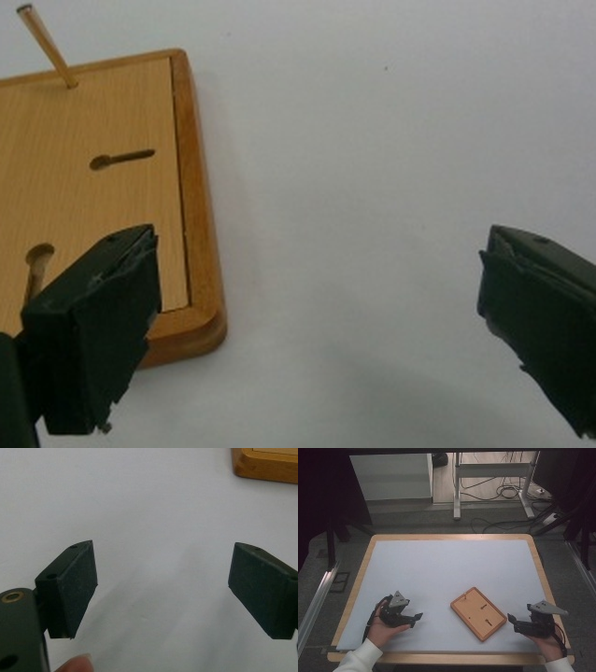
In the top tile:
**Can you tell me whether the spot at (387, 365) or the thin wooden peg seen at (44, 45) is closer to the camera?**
The spot at (387, 365).

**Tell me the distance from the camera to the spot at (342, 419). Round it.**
13 cm.

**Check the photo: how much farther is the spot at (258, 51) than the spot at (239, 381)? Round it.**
12 cm.

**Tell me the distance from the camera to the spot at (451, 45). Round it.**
25 cm.

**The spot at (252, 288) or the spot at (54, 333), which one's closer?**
The spot at (54, 333).

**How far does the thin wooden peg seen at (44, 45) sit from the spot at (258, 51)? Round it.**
12 cm.

